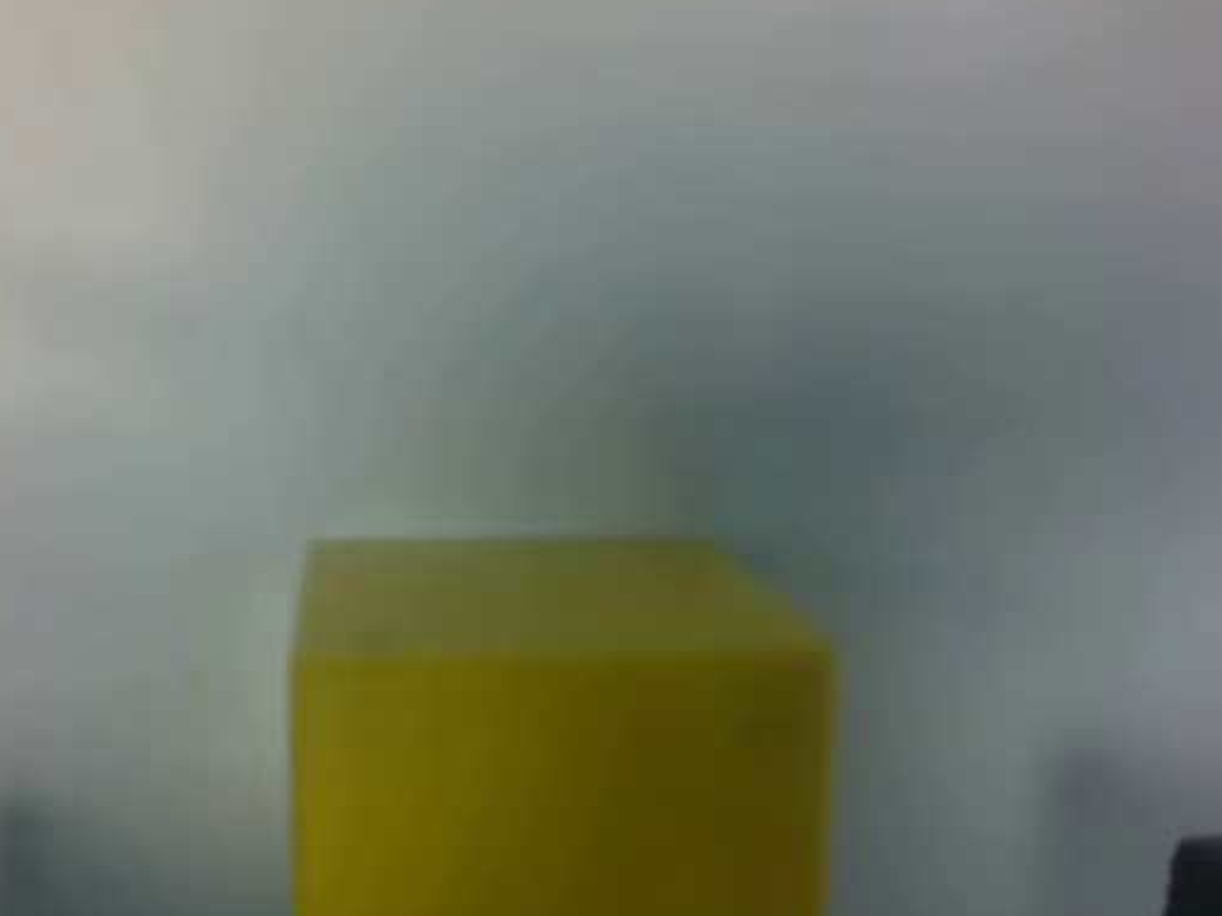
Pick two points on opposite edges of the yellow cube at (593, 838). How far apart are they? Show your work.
Real span: about 4.2 cm
Edge pixels: (295, 838), (824, 838)
Span in pixels = 824 - 295 = 529 px
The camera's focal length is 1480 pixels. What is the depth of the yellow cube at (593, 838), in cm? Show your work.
Depth = focal length * real span / span in pixels = 1480 * 4.2 / 529 = 11.8 cm
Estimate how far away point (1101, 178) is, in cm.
15.6
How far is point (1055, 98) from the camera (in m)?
0.153
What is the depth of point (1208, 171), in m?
0.157
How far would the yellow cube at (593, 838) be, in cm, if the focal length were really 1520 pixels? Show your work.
Depth = focal length * real span / span in pixels = 1520 * 4.2 / 529 = 12.1 cm
